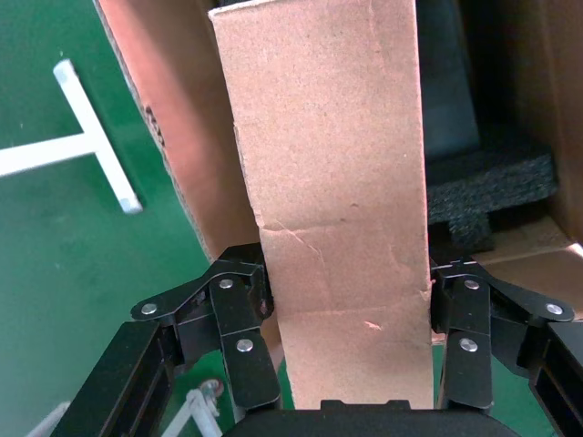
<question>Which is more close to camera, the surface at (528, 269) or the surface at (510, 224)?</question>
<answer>The surface at (528, 269), it seems.</answer>
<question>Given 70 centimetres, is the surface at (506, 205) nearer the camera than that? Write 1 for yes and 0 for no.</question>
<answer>1</answer>
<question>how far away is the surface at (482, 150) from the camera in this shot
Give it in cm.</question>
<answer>Depth: 45.7 centimetres.</answer>
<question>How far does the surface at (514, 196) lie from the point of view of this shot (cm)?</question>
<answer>38.0 centimetres or so.</answer>
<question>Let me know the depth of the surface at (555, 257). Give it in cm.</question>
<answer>It's 37.0 centimetres away.</answer>
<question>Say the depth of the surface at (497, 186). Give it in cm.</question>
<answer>The depth is 38.0 centimetres.</answer>
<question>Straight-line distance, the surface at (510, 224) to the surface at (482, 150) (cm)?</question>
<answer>About 9.2 centimetres, straight-line.</answer>
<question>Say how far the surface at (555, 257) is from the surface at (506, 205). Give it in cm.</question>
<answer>approx 6.7 centimetres</answer>
